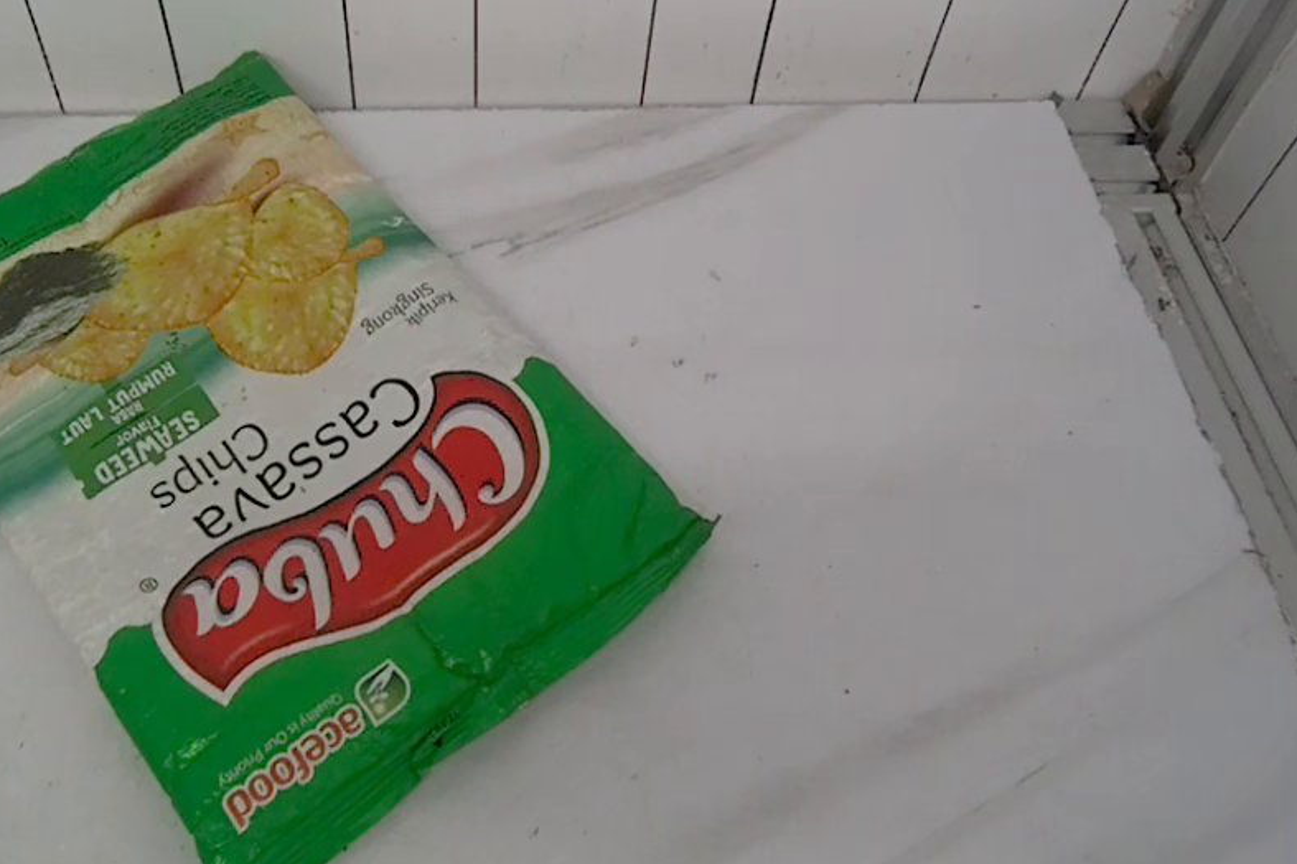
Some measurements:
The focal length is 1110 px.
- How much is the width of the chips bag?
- 17.6 centimeters.
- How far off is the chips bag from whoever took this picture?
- 36.9 centimeters.
